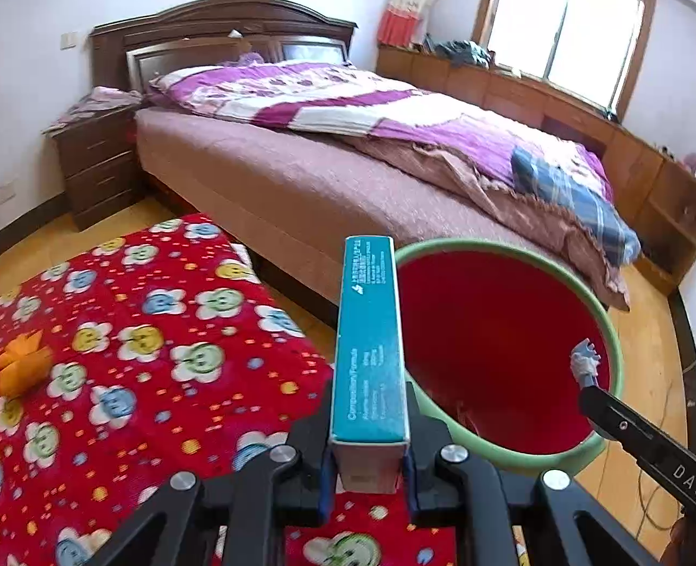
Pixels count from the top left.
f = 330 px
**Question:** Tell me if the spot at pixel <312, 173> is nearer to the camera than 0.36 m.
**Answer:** no

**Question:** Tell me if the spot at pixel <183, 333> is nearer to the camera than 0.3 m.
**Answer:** yes

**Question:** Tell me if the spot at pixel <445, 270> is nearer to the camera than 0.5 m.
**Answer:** yes

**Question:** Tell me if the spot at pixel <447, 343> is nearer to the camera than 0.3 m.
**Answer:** no

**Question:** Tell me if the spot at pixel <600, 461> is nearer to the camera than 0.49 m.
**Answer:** no

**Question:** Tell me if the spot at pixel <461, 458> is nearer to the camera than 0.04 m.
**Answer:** no

